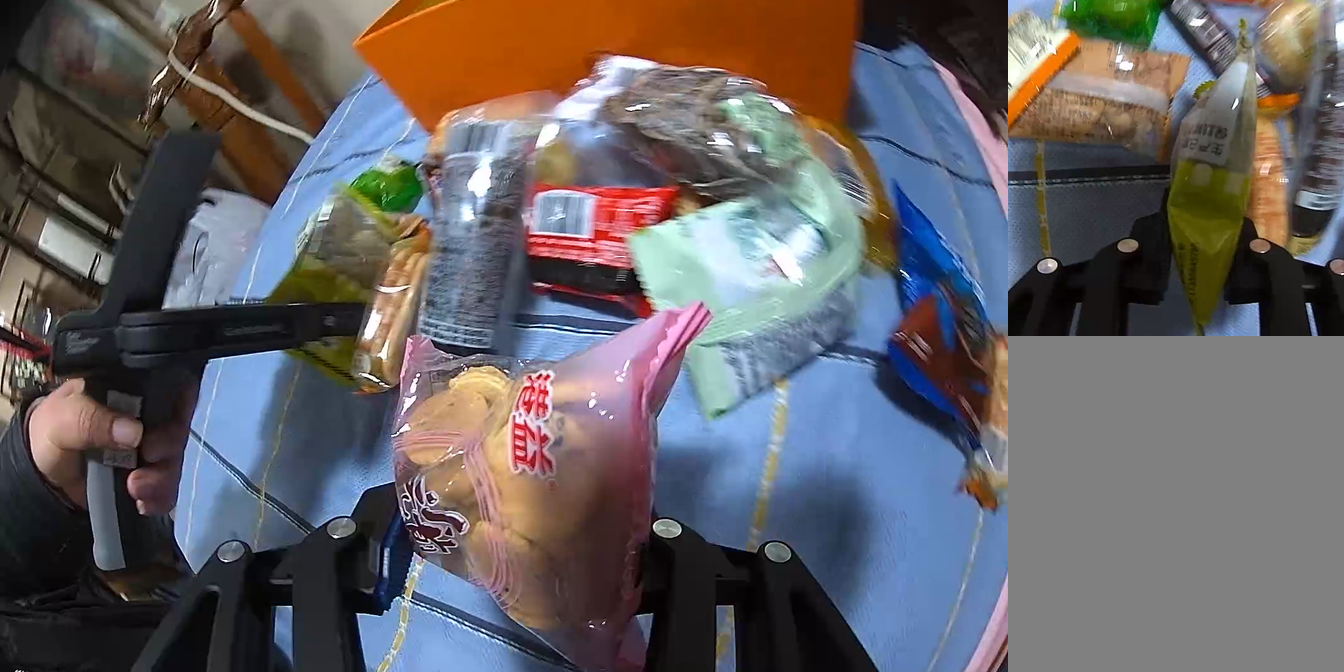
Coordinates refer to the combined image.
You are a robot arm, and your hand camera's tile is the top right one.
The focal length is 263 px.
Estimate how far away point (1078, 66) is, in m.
0.114
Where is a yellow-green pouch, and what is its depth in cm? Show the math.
Pixel: (1215, 167)
Edge pixels: (1172, 181), (1249, 191)
Size in pixels = sqrt((1249 - 1172)^2 + (191 - 181)^2) = 78 px
Physical size: about 2.7 cm
Depth = focal length * physical size / size in pixels = 263 * 2.7 / 78 = 9.1 cm
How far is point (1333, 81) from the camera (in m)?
0.114
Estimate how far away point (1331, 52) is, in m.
0.110
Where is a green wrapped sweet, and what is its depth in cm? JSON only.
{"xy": [1112, 11], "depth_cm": 12.1}
